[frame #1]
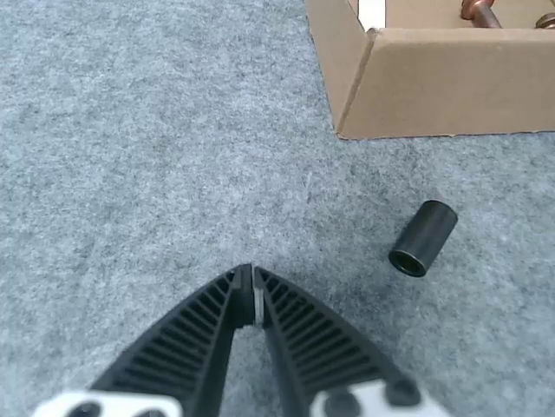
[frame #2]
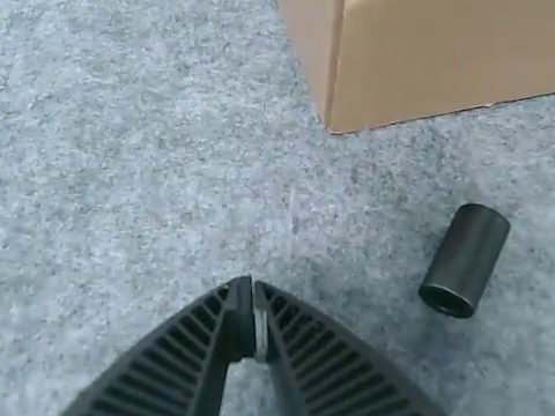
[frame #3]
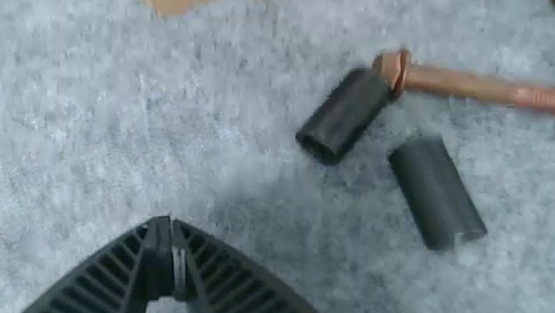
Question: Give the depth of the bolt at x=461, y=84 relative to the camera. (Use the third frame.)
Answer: Looks like 18.2 cm.

